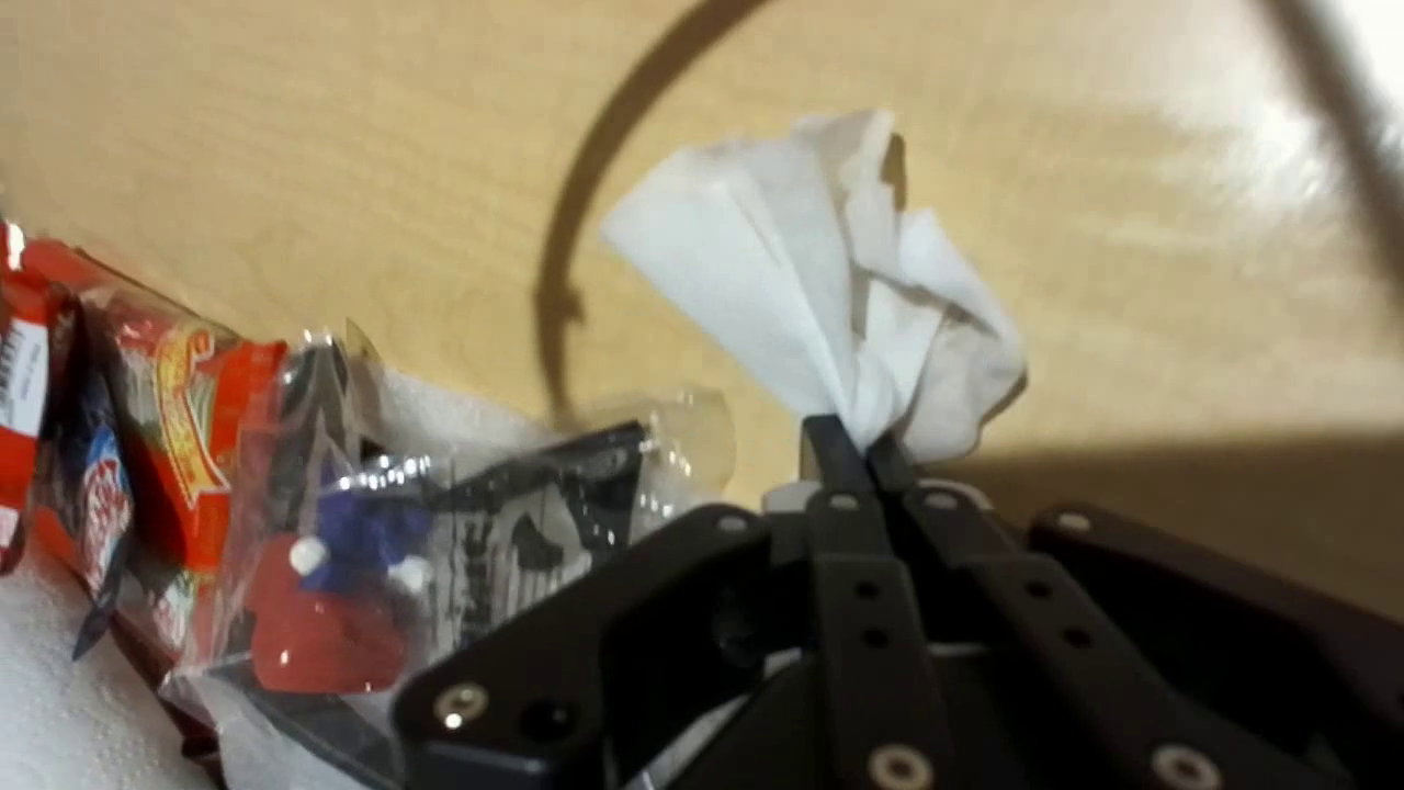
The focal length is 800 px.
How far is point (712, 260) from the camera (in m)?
0.159
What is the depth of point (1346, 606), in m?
0.103
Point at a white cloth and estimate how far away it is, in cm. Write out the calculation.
Location: (826, 283)
Opposite edges: (715, 146), (994, 407)
Size in the image = sqrt((994 - 715)^2 + (407 - 146)^2) = 382 px
True size ≈ 7.7 cm
Depth = focal length * true size / size in the image = 800 * 7.7 / 382 = 16.1 cm
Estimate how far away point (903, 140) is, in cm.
17.0
